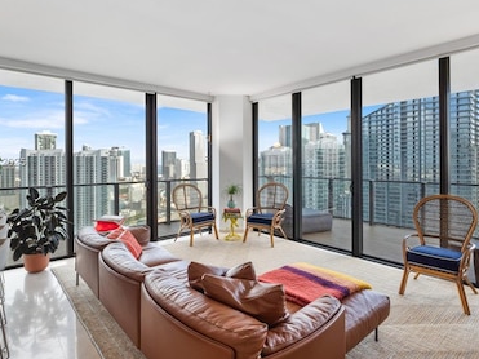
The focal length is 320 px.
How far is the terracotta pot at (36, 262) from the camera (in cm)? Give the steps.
Endpoints: (23, 263), (49, 263)
Actual size ≈ 32.6 cm
Size in pixels = 49 - 23 = 26 px
Distance = focal length × actual size / size in pixels = 320 × 32.6 / 26 = 401.2 cm
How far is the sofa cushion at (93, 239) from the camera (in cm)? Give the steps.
Endpoints: (76, 231), (111, 241)
Actual size ≈ 34.8 cm
Size in pixels = √((111 - 76)² + (241 - 231)²) = 36 px
Distance = focal length × actual size / size in pixels = 320 × 34.8 / 36 = 309.3 cm
